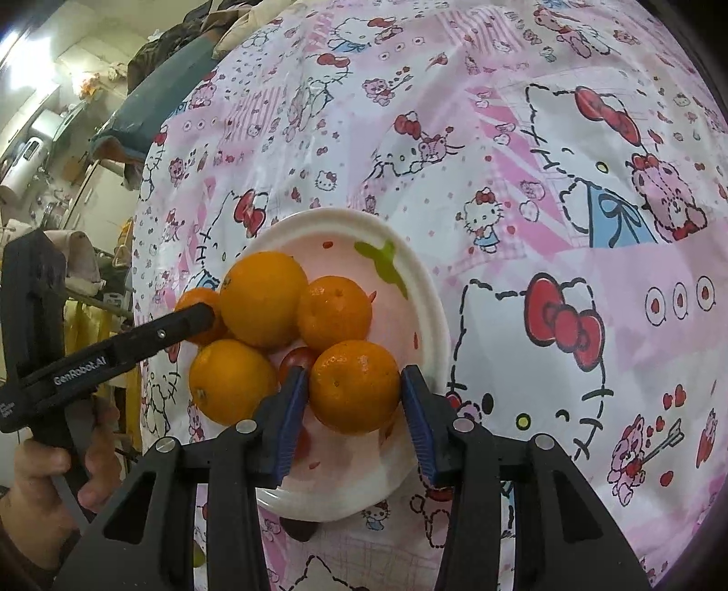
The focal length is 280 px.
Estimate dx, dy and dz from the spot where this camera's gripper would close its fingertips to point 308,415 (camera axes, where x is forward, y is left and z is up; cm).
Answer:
(3.7, 2.9, -3.5)

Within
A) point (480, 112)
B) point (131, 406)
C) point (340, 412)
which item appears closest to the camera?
point (340, 412)

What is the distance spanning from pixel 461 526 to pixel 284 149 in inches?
11.93

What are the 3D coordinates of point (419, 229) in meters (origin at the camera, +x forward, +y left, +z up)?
(0.157, -0.039, 0.043)

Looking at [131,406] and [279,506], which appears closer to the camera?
[279,506]

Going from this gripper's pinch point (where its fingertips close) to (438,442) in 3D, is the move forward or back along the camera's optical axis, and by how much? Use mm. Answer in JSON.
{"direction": "back", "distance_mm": 58}

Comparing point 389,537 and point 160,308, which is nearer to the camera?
point 389,537

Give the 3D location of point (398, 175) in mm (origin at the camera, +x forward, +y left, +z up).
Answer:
(174, -31, 86)

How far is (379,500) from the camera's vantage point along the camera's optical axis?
0.341ft

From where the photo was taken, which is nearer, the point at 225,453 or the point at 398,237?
the point at 225,453

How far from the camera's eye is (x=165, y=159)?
0.32 meters

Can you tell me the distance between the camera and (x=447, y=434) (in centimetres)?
7.4

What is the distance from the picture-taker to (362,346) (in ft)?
0.39

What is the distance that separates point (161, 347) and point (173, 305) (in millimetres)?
139

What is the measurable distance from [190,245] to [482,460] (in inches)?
12.62

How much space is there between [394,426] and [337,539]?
90mm

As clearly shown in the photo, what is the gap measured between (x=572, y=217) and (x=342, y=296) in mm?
130

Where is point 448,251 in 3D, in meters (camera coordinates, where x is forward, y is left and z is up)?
(0.143, -0.051, 0.027)

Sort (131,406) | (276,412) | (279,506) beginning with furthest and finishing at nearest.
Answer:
(131,406) → (279,506) → (276,412)

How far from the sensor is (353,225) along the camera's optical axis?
0.537 ft

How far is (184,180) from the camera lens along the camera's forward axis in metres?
0.32

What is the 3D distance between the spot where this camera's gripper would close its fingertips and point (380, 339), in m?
0.03

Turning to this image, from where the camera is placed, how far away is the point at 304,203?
206 millimetres

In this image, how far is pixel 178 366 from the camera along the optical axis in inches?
9.22

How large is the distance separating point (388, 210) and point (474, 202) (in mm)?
56

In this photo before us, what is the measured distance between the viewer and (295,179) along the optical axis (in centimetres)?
21.5

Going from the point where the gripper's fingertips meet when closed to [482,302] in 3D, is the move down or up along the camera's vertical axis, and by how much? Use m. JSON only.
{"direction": "up", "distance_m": 0.037}
